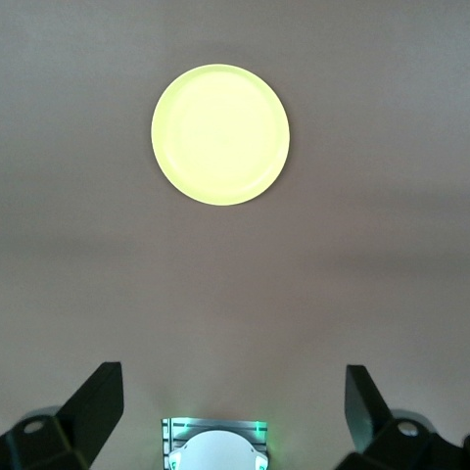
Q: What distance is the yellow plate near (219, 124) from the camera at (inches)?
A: 20
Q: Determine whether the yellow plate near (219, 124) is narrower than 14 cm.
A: No.
